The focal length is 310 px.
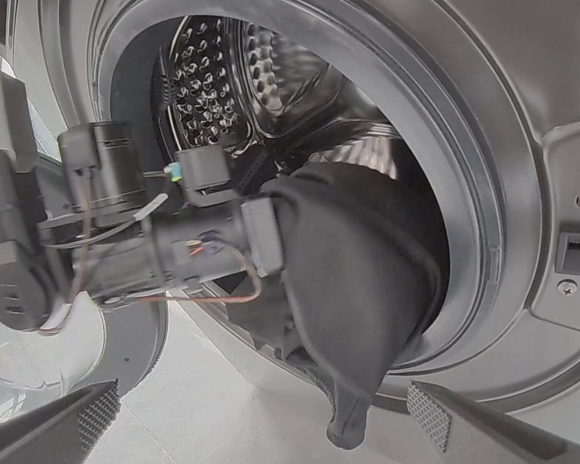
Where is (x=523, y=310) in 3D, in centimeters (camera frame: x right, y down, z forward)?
(11.2, 3.7, 12.9)

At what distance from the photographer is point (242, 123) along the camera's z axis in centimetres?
54.7

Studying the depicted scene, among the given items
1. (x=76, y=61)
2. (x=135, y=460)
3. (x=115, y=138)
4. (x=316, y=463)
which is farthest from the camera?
(x=135, y=460)

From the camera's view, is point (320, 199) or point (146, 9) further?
point (320, 199)

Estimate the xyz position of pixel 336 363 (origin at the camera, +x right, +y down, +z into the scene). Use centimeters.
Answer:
(2.8, 7.6, 17.3)

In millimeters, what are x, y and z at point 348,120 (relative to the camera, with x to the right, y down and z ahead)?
(88, -162, 441)

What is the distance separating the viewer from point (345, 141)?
47.9 centimetres

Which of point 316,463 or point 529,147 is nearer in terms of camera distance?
point 529,147

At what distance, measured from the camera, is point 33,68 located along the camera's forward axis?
0.768 feet

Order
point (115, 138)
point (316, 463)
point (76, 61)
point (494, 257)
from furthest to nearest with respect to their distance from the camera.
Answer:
point (316, 463)
point (76, 61)
point (115, 138)
point (494, 257)

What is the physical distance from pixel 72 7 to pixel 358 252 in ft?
0.83

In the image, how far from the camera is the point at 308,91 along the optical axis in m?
0.44

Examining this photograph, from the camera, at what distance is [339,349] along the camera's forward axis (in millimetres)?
173

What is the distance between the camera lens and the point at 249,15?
0.338 ft

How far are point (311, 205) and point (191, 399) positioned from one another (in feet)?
2.25

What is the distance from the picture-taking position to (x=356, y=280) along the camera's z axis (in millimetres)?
172

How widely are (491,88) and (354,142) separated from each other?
39.8 centimetres

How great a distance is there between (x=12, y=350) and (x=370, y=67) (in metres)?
0.55

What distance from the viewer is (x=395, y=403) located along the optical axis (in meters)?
0.28

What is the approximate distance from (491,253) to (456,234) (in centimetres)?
1.7

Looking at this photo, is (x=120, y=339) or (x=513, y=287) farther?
(x=120, y=339)

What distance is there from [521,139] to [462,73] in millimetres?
30

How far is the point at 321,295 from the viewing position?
17.9 centimetres
